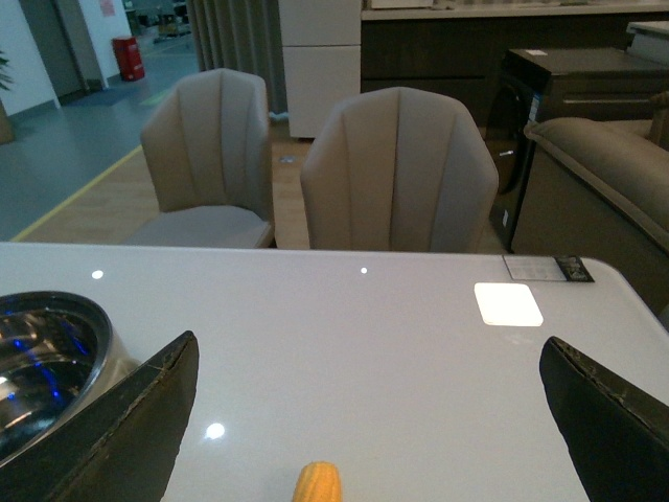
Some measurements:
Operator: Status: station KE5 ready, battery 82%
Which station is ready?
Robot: Station KE5
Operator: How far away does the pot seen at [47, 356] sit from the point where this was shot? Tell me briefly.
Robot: From where the picture was taken, the pot seen at [47, 356] is about 45.6 centimetres away.
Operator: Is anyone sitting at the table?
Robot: No, nobody is sitting there.
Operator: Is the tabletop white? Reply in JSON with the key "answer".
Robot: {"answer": "yes"}
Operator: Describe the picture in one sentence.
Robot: A white table with a shiny dark bowl-like container and an orange object on it stands in front of two padded chairs, with dark gripper fingers at the photo's lower edges.
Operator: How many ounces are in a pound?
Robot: There are 16 ounces in a pound.
